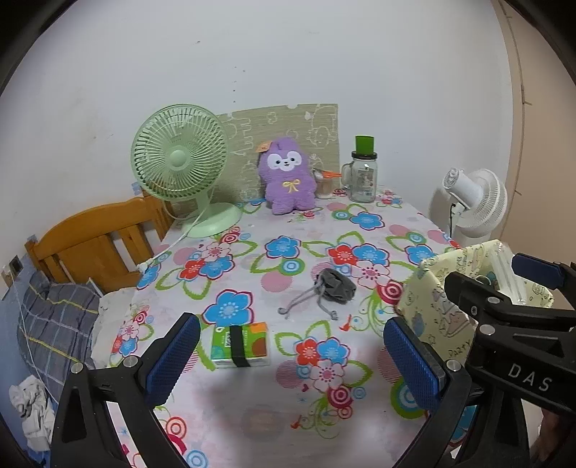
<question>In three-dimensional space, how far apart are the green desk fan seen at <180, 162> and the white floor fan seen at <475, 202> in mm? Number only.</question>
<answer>943</answer>
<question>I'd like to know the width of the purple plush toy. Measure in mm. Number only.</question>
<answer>131</answer>
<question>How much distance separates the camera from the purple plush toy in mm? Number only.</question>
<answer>552</answer>
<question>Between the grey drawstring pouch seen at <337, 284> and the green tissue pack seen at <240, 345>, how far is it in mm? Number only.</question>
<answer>151</answer>
